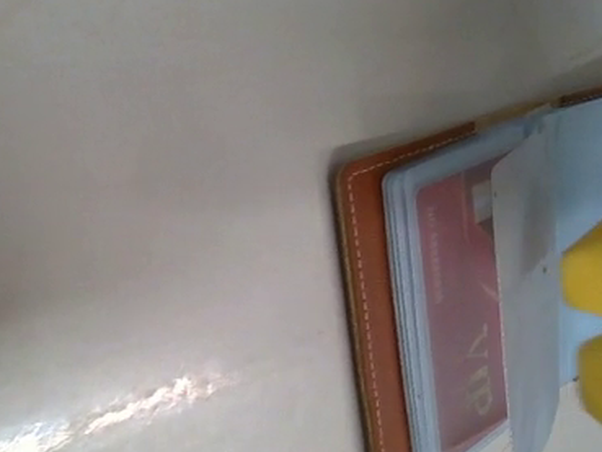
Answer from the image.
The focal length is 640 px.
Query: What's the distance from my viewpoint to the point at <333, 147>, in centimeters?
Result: 16.6
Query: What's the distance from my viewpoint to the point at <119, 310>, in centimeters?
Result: 13.1
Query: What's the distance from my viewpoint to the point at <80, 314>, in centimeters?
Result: 12.5
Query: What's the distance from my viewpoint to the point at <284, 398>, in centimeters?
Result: 16.3
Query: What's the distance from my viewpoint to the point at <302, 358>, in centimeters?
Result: 16.6
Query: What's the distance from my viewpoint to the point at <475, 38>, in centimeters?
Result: 19.8
